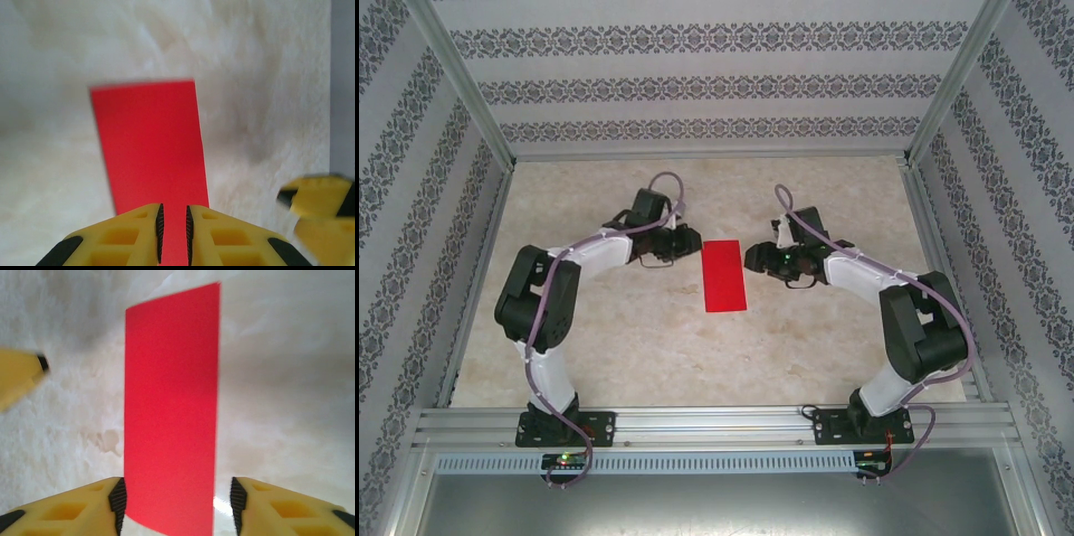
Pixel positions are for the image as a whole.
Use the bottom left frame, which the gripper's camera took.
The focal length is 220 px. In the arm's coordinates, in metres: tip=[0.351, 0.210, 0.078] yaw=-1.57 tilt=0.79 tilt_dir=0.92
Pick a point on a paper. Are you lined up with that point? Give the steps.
Paper: at (170, 414)
Where the gripper would land if lowered straight down: (241, 456)
Gap right in the picture: about -0.059 m
Gap up in the picture: about 0.027 m
Picture right, in the arm's axes = (cos(yaw), sin(yaw)) = (cos(-1.57), sin(-1.57)) = (0.001, -1.000)
Picture up, in the arm's axes = (-sin(yaw), cos(yaw)) = (1.000, 0.001)
Move = gap right * picture right + gap up * picture up = -0.059 * (0.001, -1.000) + 0.027 * (1.000, 0.001) = (0.027, 0.059) m
Goal = tip + move = (0.351, 0.210) + (0.027, 0.059) = (0.378, 0.269) m
Length of the move = sqrt(0.027^2 + 0.059^2) = 0.065 m
Lined up (within 0.02 m)? 0.065 >= 0.02, so no
